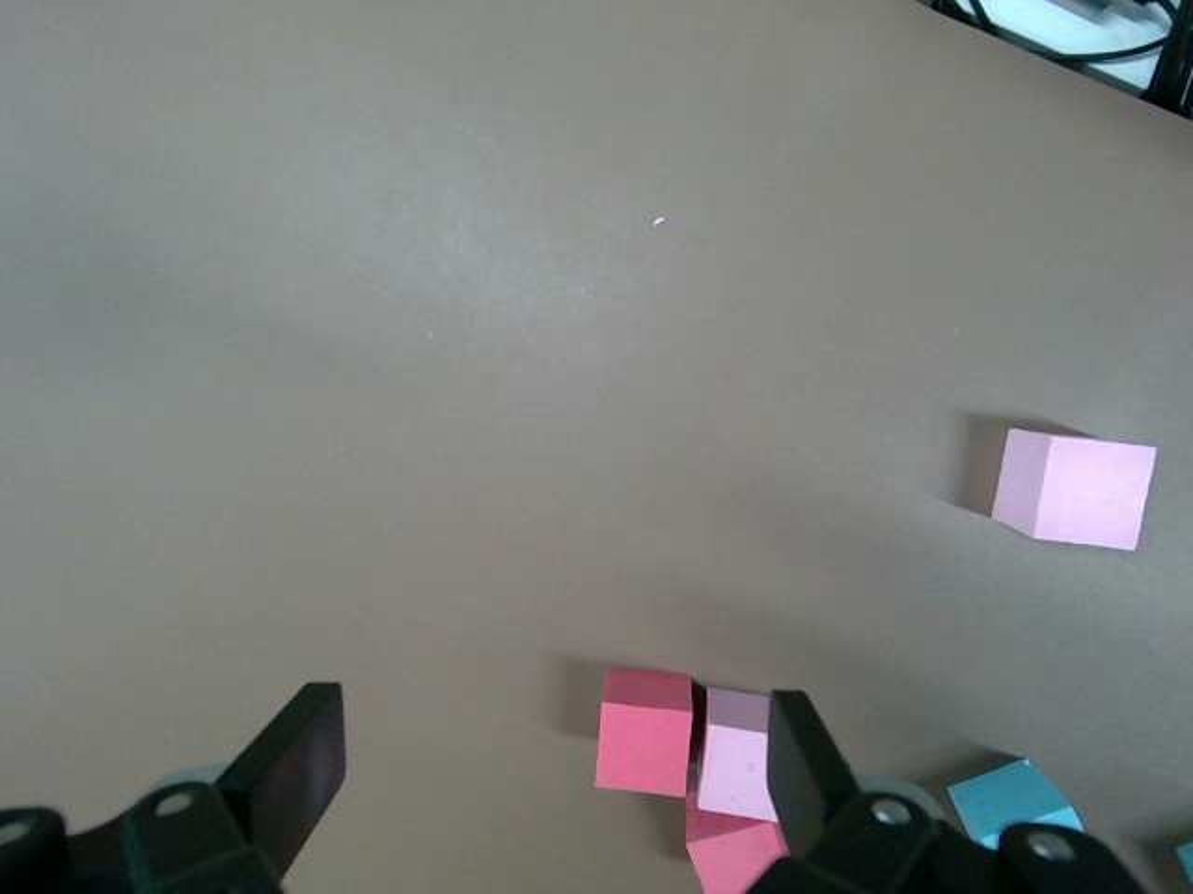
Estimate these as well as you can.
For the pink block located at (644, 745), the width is 58 mm.
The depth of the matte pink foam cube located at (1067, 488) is 427 mm.
